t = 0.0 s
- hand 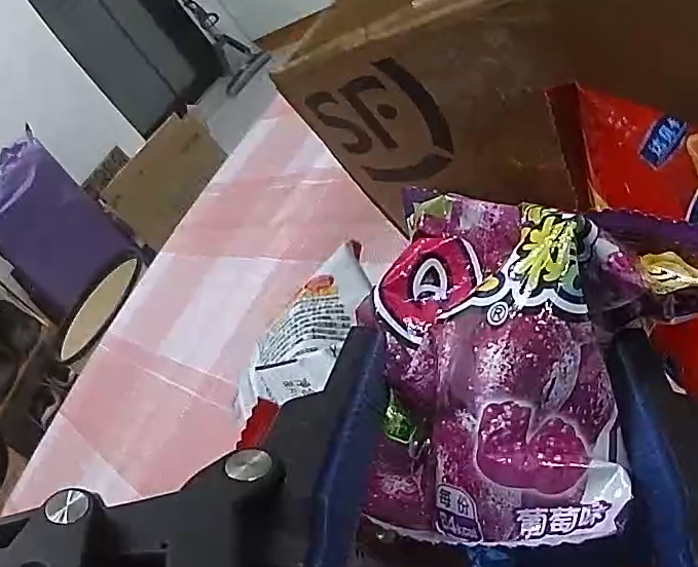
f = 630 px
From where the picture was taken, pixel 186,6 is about 264.0cm away.
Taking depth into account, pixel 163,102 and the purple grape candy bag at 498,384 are 285.9cm apart.
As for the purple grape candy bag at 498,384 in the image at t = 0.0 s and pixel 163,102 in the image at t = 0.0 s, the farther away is pixel 163,102 in the image at t = 0.0 s.
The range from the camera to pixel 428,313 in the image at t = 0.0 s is 11.7cm.
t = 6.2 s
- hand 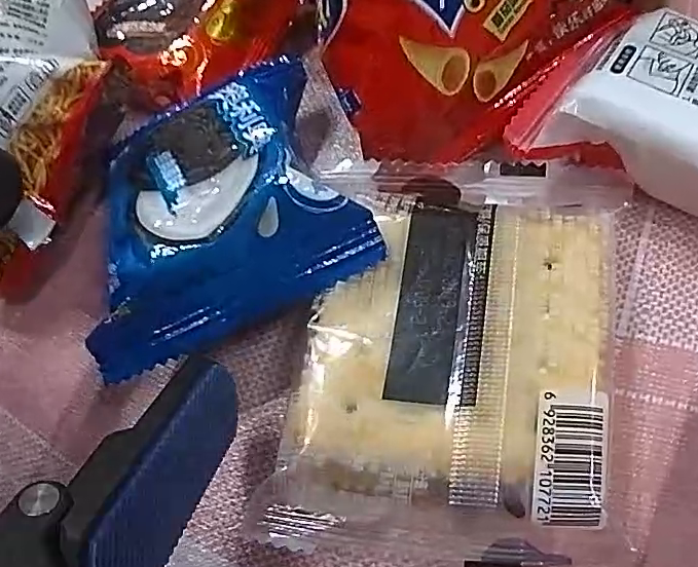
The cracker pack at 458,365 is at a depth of 11.8cm.
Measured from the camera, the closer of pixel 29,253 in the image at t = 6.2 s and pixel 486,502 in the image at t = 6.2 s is pixel 486,502 in the image at t = 6.2 s.
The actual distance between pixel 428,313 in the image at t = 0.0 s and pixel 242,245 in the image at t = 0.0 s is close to 31.5cm.
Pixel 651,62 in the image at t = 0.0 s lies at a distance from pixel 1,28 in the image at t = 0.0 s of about 194.7cm.
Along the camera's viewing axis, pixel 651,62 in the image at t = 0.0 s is 14.0cm out.
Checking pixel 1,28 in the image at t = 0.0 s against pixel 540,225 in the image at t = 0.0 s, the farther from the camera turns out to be pixel 1,28 in the image at t = 0.0 s.
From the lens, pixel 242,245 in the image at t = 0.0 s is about 41.8cm away.
